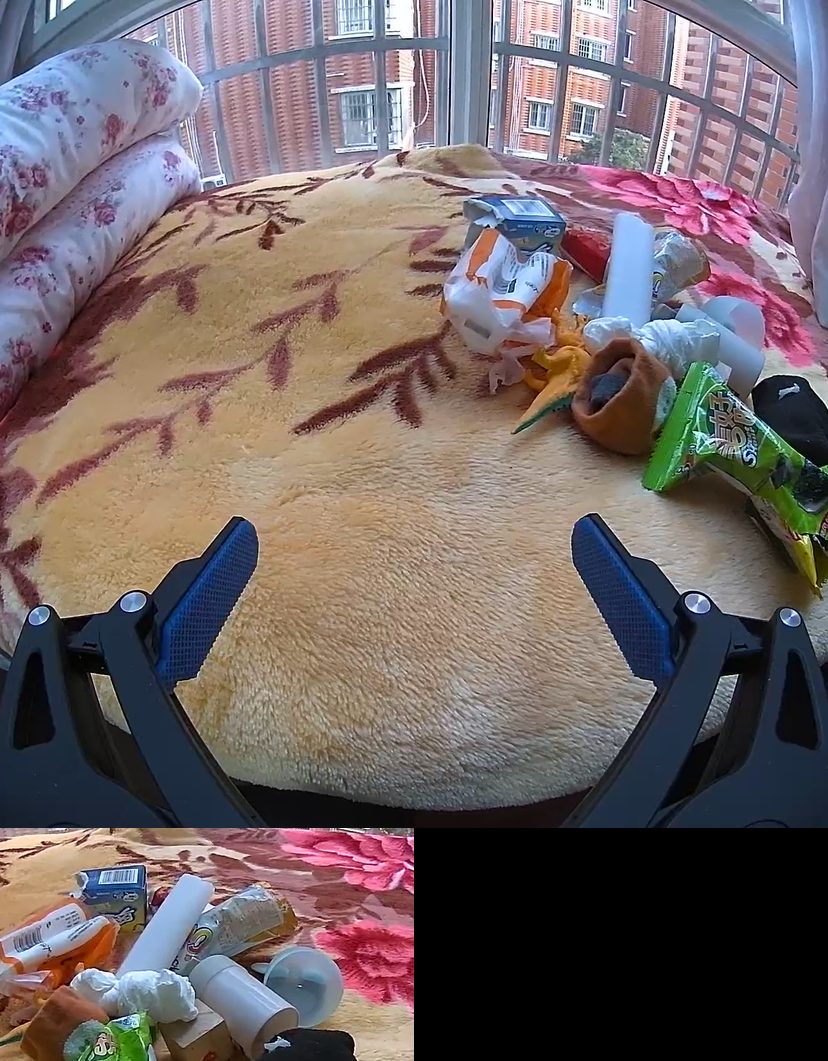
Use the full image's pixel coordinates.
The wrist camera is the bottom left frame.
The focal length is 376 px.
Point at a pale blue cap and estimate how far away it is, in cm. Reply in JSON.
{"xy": [306, 982], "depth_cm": 28.7}
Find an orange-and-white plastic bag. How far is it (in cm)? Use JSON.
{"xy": [45, 948], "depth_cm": 25.1}
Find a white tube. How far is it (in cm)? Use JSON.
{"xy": [170, 930], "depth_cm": 29.0}
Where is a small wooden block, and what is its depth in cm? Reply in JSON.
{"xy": [200, 1046], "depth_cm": 23.8}
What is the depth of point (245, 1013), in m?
0.244
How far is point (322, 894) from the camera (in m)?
0.486
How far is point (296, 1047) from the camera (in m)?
0.206
